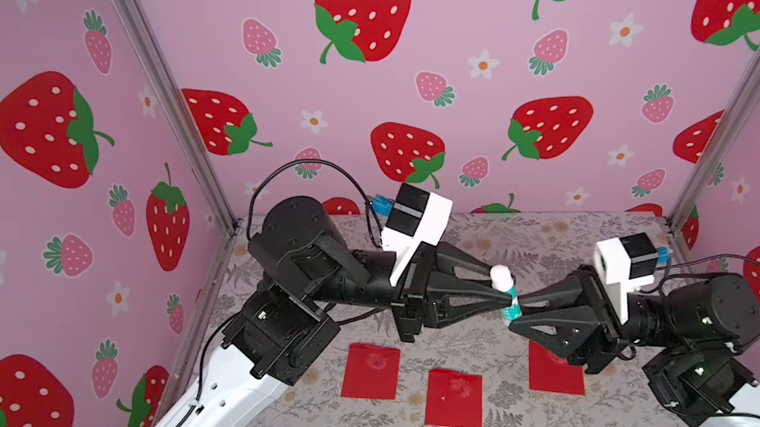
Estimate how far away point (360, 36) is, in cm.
91.7
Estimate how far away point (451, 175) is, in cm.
118.2
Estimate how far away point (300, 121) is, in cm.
105.1
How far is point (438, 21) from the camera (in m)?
0.90
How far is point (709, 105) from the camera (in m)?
1.03
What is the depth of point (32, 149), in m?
0.66
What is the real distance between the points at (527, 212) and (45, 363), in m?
1.04
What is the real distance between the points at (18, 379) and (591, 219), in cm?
119.9
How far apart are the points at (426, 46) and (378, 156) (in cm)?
29.0
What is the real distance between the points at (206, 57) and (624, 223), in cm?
105.0
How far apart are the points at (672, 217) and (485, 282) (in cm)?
102.6
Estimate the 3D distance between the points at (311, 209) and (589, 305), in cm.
28.3
